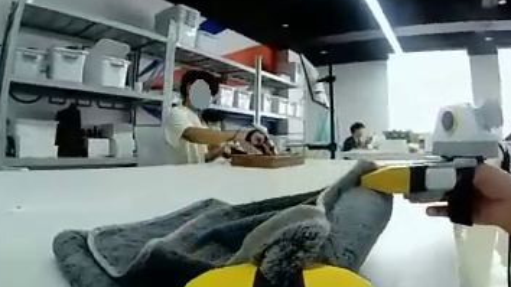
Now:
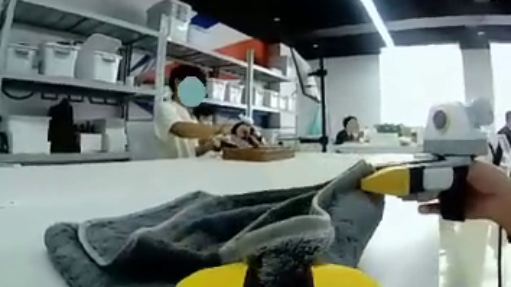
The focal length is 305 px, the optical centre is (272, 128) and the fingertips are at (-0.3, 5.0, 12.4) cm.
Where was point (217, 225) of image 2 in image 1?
[227, 235]
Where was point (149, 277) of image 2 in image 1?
out of view
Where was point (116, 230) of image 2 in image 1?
[126, 237]
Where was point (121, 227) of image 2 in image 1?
[132, 234]
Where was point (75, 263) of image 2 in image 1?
[85, 272]
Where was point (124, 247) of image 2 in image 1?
[138, 258]
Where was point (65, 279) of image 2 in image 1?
out of view
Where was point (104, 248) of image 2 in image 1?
[115, 257]
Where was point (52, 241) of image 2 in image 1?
[61, 249]
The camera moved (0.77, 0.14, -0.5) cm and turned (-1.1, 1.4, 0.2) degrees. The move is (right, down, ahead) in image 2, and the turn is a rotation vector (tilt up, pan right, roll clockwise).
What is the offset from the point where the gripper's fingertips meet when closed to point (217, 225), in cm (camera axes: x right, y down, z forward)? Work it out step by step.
Match in image 1: (227, 235)
Lens distortion: small
With the camera's turn undone = (227, 235) rotated by (1.1, -1.4, -0.2) degrees = (220, 229)
Disparity in y = 229 − 225 = 4 px, too small to triangulate
Depth by eye ≈ 27.4 cm
Right of the camera ≈ -5.2 cm
Down from the camera ≈ 9.2 cm
From the fingertips = (right, down, depth) − fingertips = (-5.2, 9.2, 27.4) − (-0.3, 5.0, 12.4) = (-4.9, 4.2, 15.0) cm
Between the fingers? no
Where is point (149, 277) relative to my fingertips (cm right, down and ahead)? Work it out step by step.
Match in image 1: out of view, so can't triangulate
Depth by eye ≈ 20.2 cm
Right of the camera ≈ -9.5 cm
Down from the camera ≈ 11.6 cm
From the fingertips = (right, down, depth) − fingertips = (-9.5, 11.6, 20.2) − (-0.3, 5.0, 12.4) = (-9.2, 6.6, 7.8) cm
Between the fingers? no
